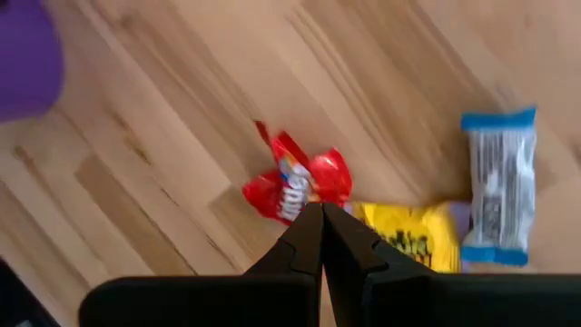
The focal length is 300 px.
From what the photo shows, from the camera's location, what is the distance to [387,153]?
18.0cm

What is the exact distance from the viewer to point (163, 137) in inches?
8.89

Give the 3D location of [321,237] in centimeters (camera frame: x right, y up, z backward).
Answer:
(0.7, -1.9, -7.7)

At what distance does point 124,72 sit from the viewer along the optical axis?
22.0cm

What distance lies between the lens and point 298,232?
0.258 feet

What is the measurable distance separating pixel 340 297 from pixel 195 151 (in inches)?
6.81

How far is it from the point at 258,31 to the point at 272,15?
0.013 meters

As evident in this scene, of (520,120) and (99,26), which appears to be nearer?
(520,120)

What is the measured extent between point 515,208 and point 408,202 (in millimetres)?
54

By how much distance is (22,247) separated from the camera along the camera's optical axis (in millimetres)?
321

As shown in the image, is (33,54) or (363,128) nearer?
(363,128)

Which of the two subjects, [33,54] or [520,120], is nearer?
[520,120]

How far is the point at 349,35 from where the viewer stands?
0.168 m

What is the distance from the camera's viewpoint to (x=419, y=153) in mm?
174

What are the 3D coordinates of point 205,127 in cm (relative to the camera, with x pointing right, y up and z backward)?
(-6.5, 2.6, -21.3)

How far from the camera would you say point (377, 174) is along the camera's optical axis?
0.607 feet

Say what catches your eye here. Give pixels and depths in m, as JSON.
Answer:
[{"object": "red candy", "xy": [295, 185], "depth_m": 0.174}, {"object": "blue-white candy", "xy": [498, 185], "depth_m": 0.152}, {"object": "yellow candy", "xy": [409, 238], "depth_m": 0.179}]

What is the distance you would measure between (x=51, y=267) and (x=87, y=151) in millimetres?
162
